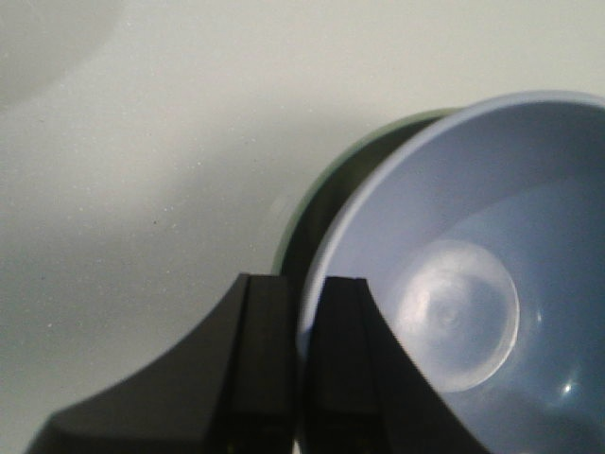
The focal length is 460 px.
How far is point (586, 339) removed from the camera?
16.2 cm

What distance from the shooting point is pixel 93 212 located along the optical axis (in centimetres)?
18.5

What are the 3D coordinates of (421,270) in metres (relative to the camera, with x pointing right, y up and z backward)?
(0.042, -0.023, -0.165)

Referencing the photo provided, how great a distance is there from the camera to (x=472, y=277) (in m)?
0.168

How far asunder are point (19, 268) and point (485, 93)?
209 mm

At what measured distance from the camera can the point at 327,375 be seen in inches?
3.12

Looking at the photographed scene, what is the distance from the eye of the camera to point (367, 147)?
18.8 centimetres

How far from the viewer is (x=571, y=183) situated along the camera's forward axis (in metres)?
0.150

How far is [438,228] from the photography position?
160 mm

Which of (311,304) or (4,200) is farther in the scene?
(4,200)

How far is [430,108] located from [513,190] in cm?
6.8

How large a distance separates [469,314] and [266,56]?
0.431 feet

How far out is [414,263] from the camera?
0.536ft

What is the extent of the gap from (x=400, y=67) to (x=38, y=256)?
0.555 feet

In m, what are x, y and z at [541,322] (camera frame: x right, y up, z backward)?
(0.086, -0.042, -0.168)

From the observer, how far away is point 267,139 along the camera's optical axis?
0.643 feet

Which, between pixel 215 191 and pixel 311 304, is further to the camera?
pixel 215 191

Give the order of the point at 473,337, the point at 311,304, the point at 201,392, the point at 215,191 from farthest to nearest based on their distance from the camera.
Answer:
the point at 215,191 > the point at 473,337 > the point at 311,304 > the point at 201,392

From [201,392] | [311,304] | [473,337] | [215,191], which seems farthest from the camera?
[215,191]

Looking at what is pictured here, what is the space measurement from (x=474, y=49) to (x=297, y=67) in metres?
0.082

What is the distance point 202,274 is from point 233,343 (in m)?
0.110

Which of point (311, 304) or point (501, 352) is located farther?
point (501, 352)

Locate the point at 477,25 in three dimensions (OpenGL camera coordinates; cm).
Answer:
(8.0, 8.3, -21.4)
